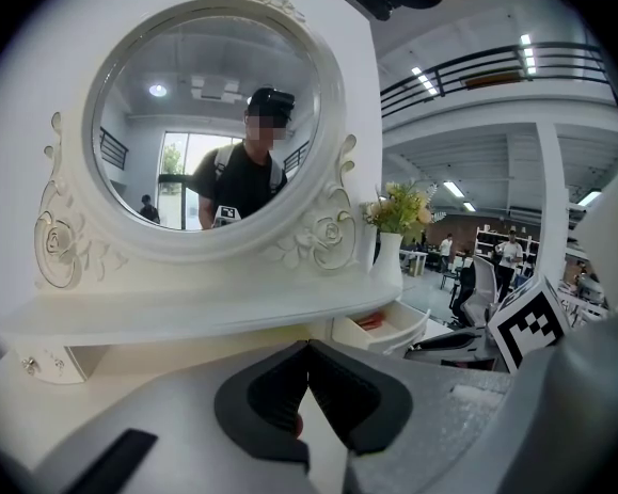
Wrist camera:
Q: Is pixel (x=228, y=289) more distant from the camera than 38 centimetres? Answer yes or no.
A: no
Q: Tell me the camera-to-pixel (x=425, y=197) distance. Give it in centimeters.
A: 32.1 centimetres
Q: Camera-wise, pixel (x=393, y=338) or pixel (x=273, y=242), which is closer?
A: pixel (x=393, y=338)
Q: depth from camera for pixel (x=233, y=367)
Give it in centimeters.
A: 6.3 centimetres
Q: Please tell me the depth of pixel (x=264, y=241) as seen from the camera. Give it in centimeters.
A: 26.5 centimetres
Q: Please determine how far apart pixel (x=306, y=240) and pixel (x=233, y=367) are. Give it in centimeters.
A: 26.2 centimetres
